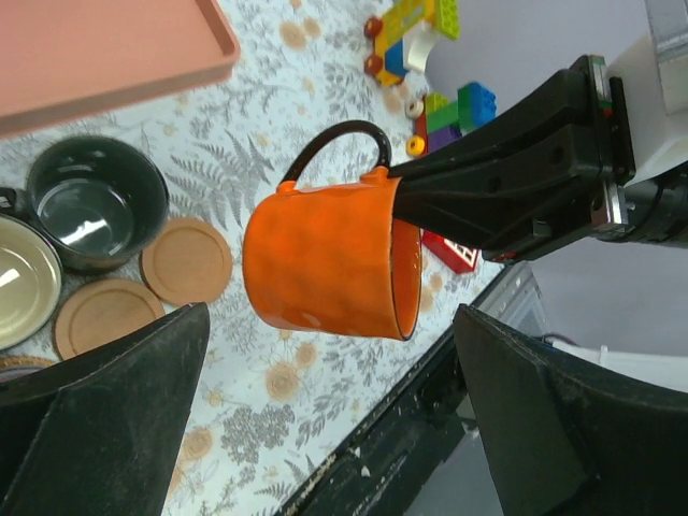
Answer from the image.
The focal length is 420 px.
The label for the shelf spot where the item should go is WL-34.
Range to the point at (390,419)? No need to be exact.
555 mm.
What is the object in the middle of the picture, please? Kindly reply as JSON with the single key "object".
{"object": "orange mug"}
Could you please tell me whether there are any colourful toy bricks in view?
Yes, there are.
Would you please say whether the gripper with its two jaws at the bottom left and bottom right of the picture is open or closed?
It is open.
Say the depth of the orange cup at (328,259). No need to be exact.
205 mm.
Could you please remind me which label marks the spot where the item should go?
The item should go to the spot labelled WL-34.
Work out how far the point at (73,312) is from the camera's viewpoint. No need to be exact.
349 mm.
